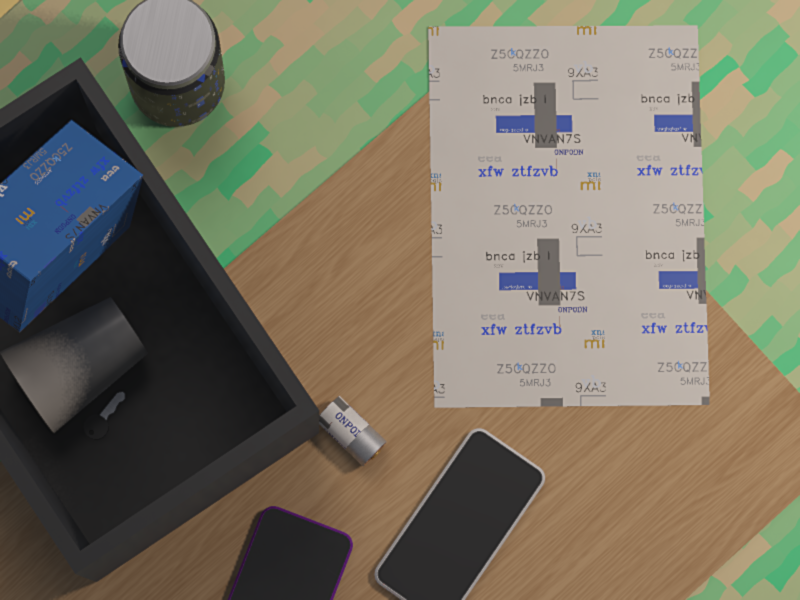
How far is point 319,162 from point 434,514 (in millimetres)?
285

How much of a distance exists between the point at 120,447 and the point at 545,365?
1.076 feet

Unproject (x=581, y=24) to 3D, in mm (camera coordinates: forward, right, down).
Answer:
(1933, 141, -215)

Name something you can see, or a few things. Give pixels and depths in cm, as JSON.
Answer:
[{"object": "box", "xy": [59, 219], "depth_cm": 169.3}]

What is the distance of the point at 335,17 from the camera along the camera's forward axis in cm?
192.7

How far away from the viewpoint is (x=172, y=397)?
1.88m

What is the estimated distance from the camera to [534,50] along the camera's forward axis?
1926 mm

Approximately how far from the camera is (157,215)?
6.081 ft

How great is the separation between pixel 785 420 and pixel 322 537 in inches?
14.32

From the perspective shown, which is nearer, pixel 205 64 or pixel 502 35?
pixel 205 64

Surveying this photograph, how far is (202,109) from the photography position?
6.152 feet

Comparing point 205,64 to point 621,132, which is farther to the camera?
point 621,132

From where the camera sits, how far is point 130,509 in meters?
1.86

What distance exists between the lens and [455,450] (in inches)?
73.98

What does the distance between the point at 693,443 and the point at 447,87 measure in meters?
0.33

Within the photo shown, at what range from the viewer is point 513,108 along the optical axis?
191.9 centimetres

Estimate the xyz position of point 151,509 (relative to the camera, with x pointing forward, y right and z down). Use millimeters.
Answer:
(1695, -170, 143)
